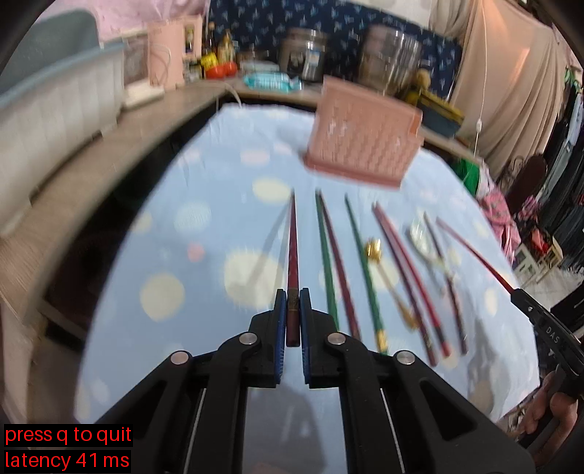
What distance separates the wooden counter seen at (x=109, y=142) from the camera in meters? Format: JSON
{"result_m": 0.267}
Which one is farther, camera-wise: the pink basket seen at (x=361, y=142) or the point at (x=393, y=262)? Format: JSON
{"result": "pink basket seen at (x=361, y=142)"}
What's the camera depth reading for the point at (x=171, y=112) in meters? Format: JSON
{"result_m": 0.367}
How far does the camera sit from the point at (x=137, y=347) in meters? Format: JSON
{"result_m": 0.144}
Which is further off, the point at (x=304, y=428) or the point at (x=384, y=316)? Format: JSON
{"result": "point at (x=384, y=316)"}
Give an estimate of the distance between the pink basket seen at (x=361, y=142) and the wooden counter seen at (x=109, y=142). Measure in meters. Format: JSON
{"result_m": 0.425}
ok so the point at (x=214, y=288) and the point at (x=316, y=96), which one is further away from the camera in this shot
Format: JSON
{"result": "point at (x=316, y=96)"}
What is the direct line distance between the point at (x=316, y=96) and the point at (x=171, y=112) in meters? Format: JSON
{"result_m": 0.493}
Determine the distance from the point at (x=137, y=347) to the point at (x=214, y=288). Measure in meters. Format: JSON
{"result_m": 0.096}
